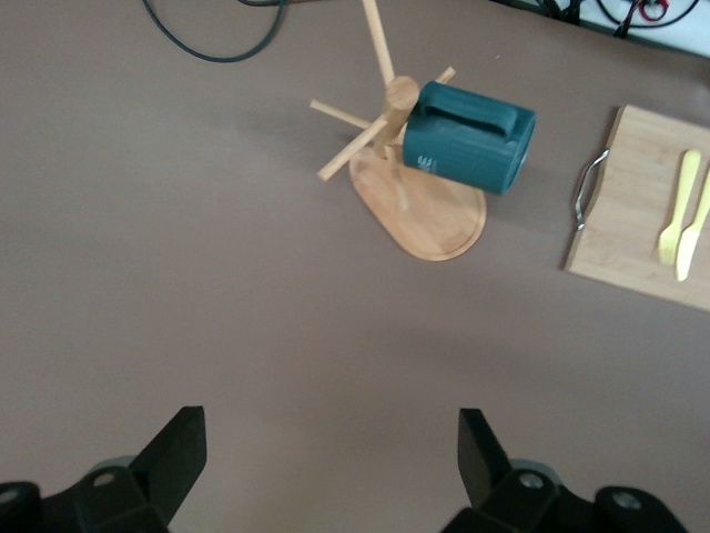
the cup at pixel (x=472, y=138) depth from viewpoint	35.0 cm.
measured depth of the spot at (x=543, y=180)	60.9 cm.
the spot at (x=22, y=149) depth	59.5 cm.
